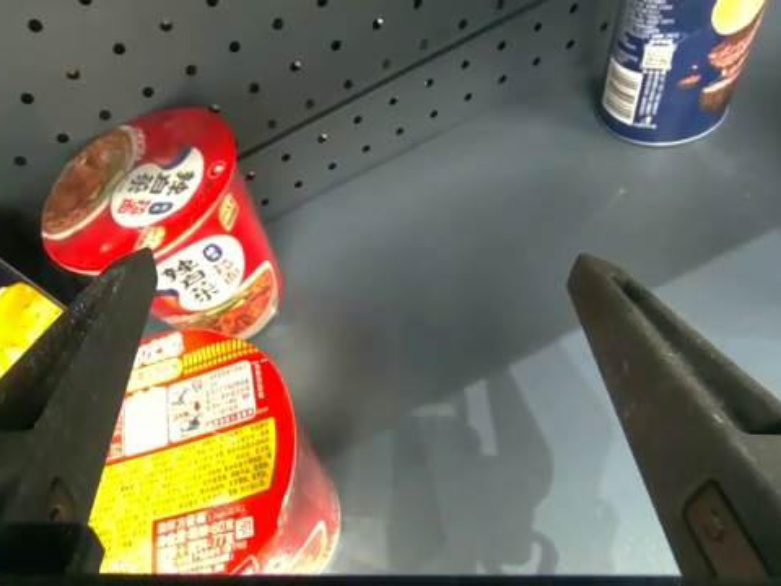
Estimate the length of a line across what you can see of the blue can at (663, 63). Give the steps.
Actual span ≈ 6.2 cm
Opposite edges: (610, 52), (738, 79)
Apparent span = √((738 - 610)² + (79 - 52)²) = 131 px
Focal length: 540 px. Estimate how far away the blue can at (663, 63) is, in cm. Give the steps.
Depth = focal length · actual span / apparent span = 540 · 6.2 / 131 = 25.6 cm
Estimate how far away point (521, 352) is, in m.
0.259
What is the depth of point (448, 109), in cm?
34.0
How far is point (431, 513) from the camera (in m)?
0.232
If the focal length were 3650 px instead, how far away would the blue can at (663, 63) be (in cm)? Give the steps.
Depth = focal length · actual span / apparent span = 3650 · 6.2 / 131 = 172.7 cm
